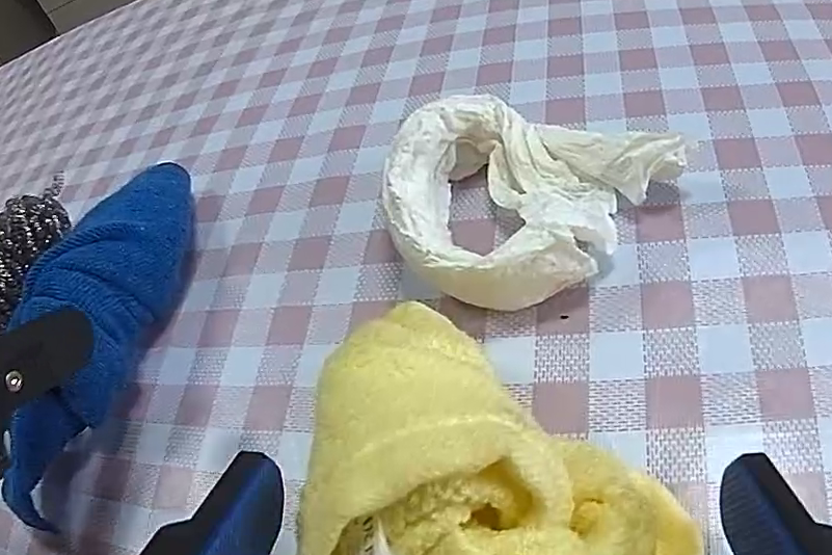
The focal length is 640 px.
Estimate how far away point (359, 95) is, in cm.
26.3
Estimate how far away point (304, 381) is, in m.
0.183
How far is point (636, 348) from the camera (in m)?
0.165
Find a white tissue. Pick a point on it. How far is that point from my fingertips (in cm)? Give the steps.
Where the fingertips would meet: pixel (500, 463), depth ≈ 12.9 cm
White tissue: pixel (558, 178), depth ≈ 19.0 cm
Ahead = object depth - fingertip depth = 19.0 - 12.9 = 6.1 cm
Right of the fingertips ≈ 1.8 cm
Down from the fingertips ≈ -6.9 cm
Straight-line distance = √(ahead² + right² + down²) = √(6.1² + 1.8² + (-6.9)²) = 9.4 cm
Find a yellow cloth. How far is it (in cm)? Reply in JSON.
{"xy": [535, 553], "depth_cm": 9.4}
